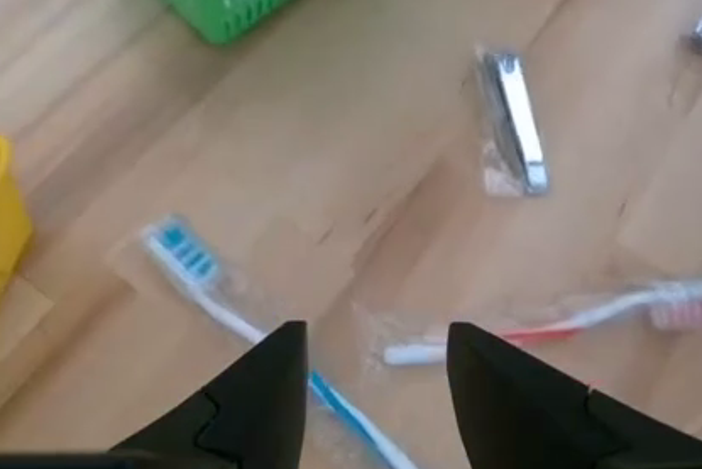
With the photo rotated by two full turns, is the red-and-white toothbrush near (547, 332) to the right or left of the wrapped blue toothbrush near (229, 305)?
[A] right [B] left
A
If the photo is flipped horizontally, on which side of the wrapped silver clipper near (511, 115) would the wrapped blue toothbrush near (229, 305) appear: left or right?
[A] left [B] right
B
Pushing the red-and-white toothbrush near (547, 332) leftward: does that bring it nearer the image centre?
[A] no [B] yes
B
If the items were numbered upward starting from the bottom of the picture, which of the wrapped silver clipper near (511, 115) or the red-and-white toothbrush near (547, 332) gets the larger number?
[A] the red-and-white toothbrush [B] the wrapped silver clipper
B
